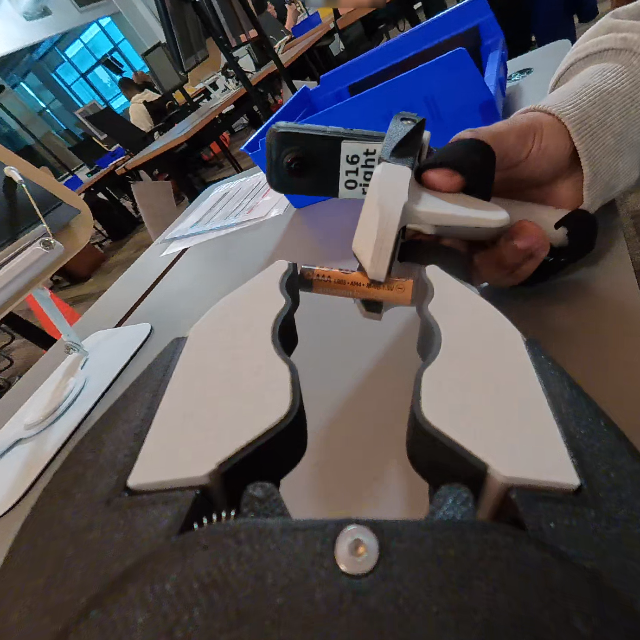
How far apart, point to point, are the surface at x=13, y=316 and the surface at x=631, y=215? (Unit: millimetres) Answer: 2458mm.
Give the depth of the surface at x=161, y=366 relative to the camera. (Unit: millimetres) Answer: 91mm.
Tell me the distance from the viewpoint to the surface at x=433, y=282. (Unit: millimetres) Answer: 110mm.
